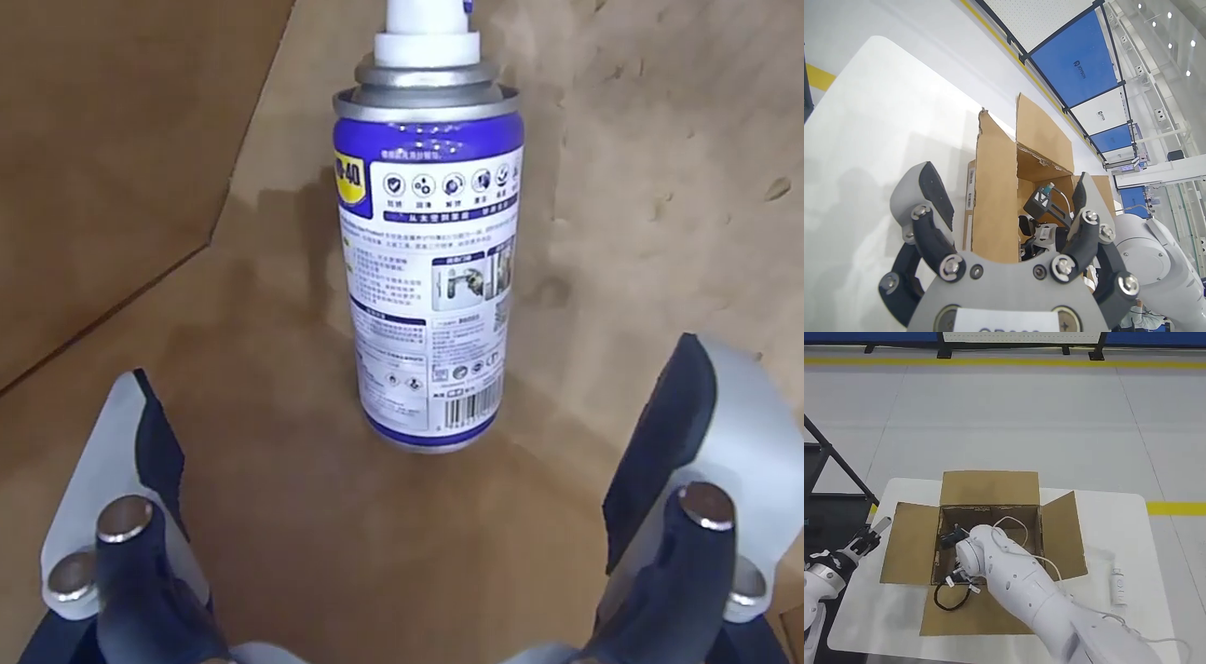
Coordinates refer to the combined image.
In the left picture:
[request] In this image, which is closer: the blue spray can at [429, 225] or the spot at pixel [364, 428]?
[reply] The blue spray can at [429, 225] is closer.
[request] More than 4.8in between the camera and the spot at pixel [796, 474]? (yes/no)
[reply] No
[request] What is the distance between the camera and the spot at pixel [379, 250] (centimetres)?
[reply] The depth is 11.9cm.
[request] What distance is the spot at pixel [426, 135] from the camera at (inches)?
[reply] I'd say 4.1in.
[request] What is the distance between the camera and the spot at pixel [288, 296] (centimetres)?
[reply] Somewhere near 19.0cm.
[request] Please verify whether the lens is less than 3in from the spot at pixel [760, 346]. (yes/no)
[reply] No
